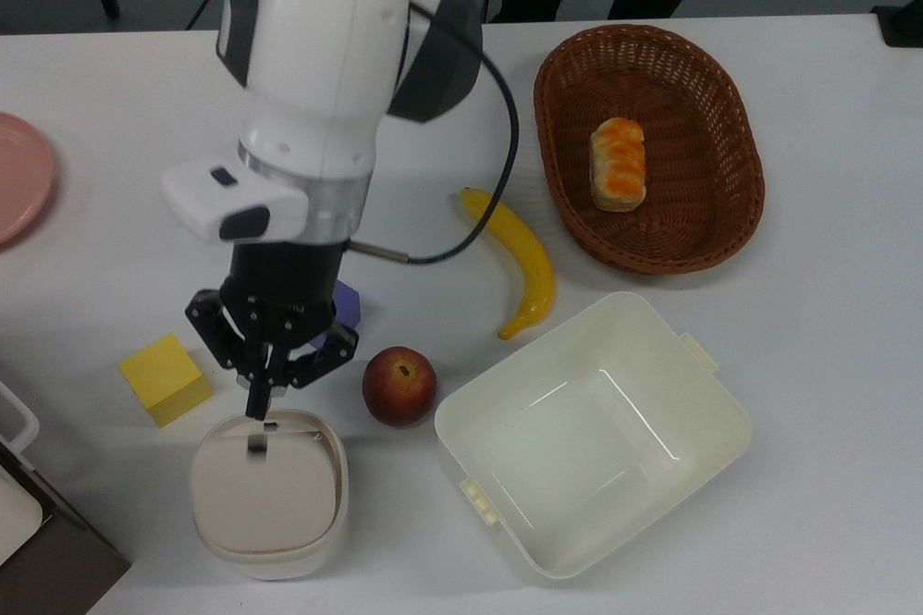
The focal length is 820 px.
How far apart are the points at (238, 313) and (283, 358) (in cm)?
4.7
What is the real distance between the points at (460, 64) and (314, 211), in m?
0.150
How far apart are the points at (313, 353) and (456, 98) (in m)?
0.216
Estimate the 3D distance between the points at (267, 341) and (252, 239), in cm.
12.1
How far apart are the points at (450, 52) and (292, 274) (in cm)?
18.4
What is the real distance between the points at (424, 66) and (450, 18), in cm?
3.6
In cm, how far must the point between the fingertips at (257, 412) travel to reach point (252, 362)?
5.9
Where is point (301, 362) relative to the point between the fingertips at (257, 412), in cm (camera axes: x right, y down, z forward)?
3.9, -4.1, -2.4
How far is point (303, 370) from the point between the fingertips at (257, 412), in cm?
7.1
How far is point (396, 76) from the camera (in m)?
0.490
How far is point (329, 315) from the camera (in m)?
0.591
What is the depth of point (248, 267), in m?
0.547
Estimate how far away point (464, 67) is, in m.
0.567
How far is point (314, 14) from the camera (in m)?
0.442
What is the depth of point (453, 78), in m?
0.564
